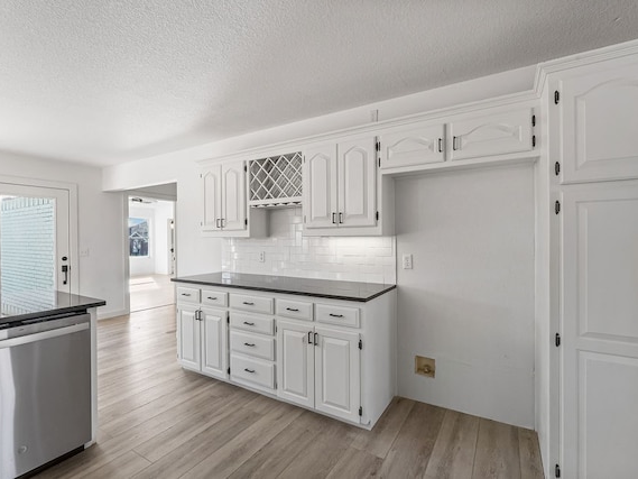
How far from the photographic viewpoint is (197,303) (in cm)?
310

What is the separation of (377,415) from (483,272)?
1.31 m

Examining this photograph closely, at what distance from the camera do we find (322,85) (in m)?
2.50

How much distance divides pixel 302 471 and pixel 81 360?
58.5 inches

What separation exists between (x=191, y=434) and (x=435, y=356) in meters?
1.87

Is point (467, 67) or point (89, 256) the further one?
point (89, 256)

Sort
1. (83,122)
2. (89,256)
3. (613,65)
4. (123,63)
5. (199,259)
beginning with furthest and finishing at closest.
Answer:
(89,256) > (199,259) > (83,122) > (123,63) > (613,65)

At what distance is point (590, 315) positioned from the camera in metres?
1.63

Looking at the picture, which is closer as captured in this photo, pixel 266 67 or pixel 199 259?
pixel 266 67

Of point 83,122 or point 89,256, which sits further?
point 89,256

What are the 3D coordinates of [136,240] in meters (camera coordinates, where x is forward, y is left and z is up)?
(10.74, 5.85, -0.04)

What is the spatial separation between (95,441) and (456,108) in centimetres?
321

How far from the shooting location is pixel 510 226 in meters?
2.30

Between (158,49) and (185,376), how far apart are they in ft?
9.02

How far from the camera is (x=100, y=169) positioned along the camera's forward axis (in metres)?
5.42

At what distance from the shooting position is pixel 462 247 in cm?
247

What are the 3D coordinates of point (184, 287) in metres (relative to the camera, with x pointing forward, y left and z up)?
(3.21, 1.29, -0.46)

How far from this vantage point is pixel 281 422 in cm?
242

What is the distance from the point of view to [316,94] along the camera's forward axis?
2.66m

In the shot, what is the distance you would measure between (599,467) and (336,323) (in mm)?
1573

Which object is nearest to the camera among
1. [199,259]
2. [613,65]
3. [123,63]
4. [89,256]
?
[613,65]

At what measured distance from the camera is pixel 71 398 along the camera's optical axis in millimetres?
1995

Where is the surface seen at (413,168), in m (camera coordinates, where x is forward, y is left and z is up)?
(2.36, -0.68, 0.51)
